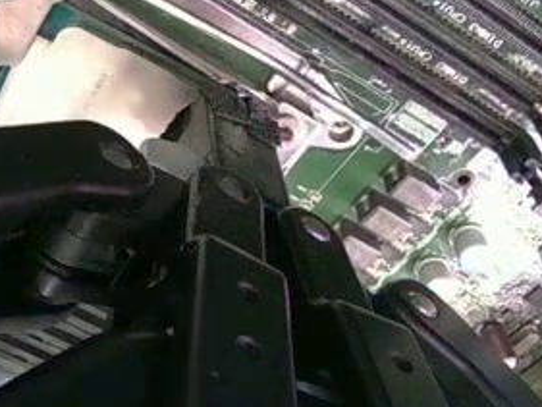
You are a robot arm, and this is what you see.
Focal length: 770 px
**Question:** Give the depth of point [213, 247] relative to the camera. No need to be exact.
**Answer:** 10 centimetres

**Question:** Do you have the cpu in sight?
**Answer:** Yes

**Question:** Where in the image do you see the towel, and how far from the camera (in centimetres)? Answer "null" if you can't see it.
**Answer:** null

